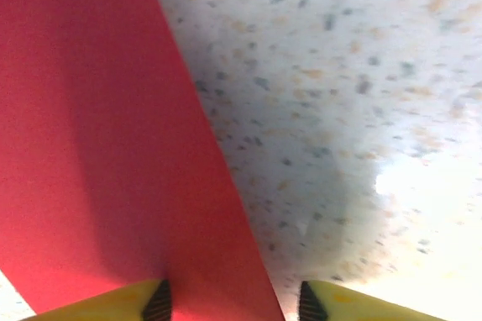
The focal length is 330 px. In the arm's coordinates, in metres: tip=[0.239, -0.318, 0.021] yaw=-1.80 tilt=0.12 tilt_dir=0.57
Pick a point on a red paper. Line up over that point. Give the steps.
Red paper: at (98, 190)
Where the gripper would land: (236, 275)
Offset right in the image ≈ -0.041 m
Offset up in the image ≈ 0.026 m
Image right, in the arm's axes = (cos(yaw), sin(yaw)) = (cos(-1.80), sin(-1.80)) = (-0.227, -0.974)
Image up, in the arm's axes = (-sin(yaw), cos(yaw)) = (0.974, -0.227)
Move = offset right × image right + offset up × image up = -0.041 × (-0.227, -0.974) + 0.026 × (0.974, -0.227) = (0.035, 0.034) m
Target = tip + move = (0.239, -0.318) + (0.035, 0.034) = (0.274, -0.284) m
Distance to move = √(0.035² + 0.034²) = 0.049 m
Lined up to begin with (within 0.02 m)? 0.049 ≥ 0.02, so no
